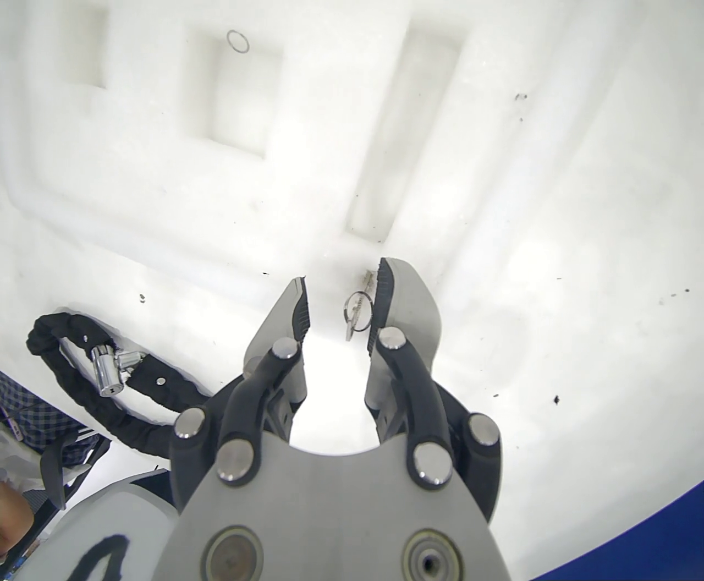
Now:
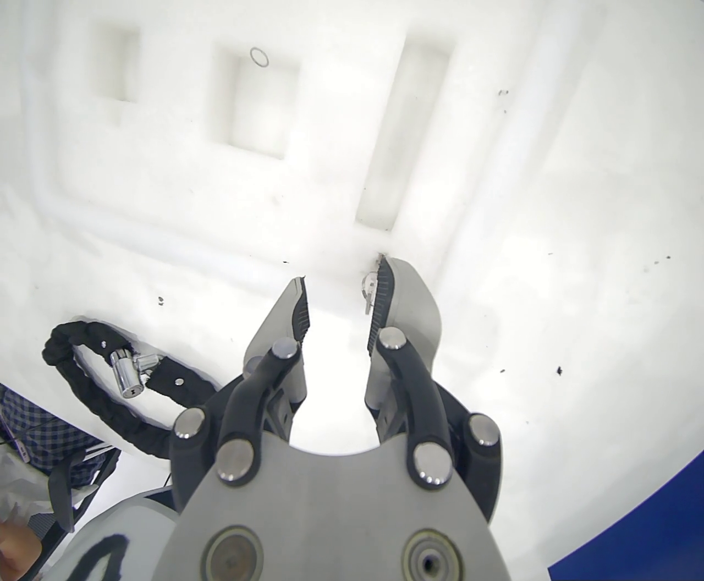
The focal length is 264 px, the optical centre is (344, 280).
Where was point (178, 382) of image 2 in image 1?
[160, 381]
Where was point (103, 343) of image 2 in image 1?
[85, 337]
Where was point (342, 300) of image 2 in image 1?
[327, 316]
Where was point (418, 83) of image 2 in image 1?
[422, 79]
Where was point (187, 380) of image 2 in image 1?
[168, 380]
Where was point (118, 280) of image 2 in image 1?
[100, 275]
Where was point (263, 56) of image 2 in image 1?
[242, 41]
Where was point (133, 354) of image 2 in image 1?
[115, 350]
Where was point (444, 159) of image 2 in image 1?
[447, 169]
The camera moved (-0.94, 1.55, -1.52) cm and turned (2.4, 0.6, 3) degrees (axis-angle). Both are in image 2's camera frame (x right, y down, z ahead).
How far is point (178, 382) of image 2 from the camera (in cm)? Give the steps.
In image 1: (160, 381)
Lens distortion: small
Corrected for the turn = (160, 381) rotated by (-2.4, -0.6, -3) degrees = (158, 405)
Parallax in y = 405 - 382 = 23 px
Pixels from centre = 405 - 280 = 125 px
Depth = (focal length * move down - pixels from centre * move ahead) / parallax = (264 * 1.55 - 125 * (-1.52)) / 23 = (409.2 - (-190)) / 23 = 599.2 / 23 = 26.1 cm
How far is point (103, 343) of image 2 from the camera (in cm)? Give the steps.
In image 1: (85, 337)
Lens distortion: too large to triangulate
Estimated depth ≈ 25.3 cm
